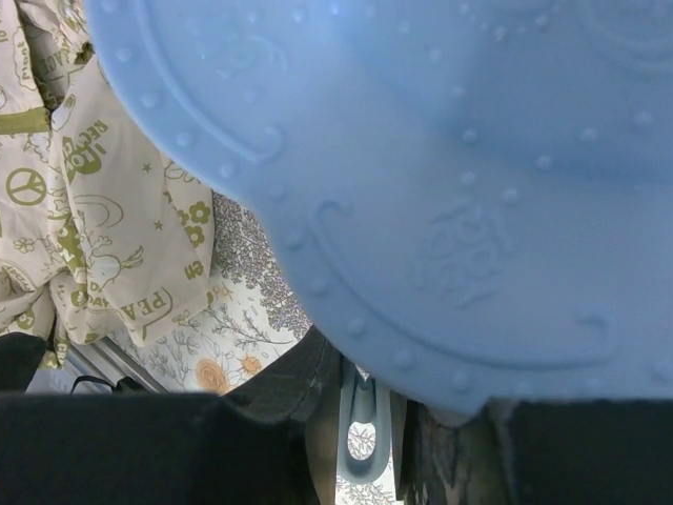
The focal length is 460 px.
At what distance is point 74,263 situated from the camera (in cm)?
40.5

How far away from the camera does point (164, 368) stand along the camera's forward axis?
0.457 m

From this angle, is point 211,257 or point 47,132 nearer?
point 211,257

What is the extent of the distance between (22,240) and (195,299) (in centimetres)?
17.1

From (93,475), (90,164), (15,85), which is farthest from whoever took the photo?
(15,85)

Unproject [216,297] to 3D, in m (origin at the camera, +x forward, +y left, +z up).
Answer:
(0.396, 0.102, -0.038)

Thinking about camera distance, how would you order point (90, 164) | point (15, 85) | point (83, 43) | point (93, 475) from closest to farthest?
point (93, 475) → point (90, 164) → point (83, 43) → point (15, 85)

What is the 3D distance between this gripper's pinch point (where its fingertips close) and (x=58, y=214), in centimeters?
33.6

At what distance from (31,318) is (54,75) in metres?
0.230

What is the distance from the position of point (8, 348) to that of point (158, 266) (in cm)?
15.8

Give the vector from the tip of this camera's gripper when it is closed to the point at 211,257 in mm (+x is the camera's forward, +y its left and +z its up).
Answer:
(218, 108, 16)

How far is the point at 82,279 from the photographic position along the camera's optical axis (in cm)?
41.4

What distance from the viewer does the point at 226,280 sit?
1.258ft

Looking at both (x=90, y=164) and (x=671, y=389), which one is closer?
(x=671, y=389)

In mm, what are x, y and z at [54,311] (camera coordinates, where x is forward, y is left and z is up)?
(476, 283, -60)

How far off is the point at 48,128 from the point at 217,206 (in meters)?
0.158

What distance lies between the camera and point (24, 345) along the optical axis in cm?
18.2

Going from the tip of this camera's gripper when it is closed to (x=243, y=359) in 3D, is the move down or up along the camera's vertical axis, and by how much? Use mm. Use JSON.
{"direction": "down", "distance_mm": 72}

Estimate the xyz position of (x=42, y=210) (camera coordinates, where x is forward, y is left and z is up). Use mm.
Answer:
(402, 248, 35)

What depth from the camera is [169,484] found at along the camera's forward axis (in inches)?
1.19

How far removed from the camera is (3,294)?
1.450 ft

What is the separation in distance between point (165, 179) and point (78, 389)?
1.229ft

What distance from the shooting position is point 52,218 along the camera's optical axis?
1.262ft

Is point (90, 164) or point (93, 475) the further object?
point (90, 164)

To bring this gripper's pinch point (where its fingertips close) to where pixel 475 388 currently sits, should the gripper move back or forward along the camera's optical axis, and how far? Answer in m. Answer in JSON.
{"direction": "back", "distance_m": 0.106}

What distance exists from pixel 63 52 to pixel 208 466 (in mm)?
430

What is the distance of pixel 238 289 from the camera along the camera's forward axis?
0.379m
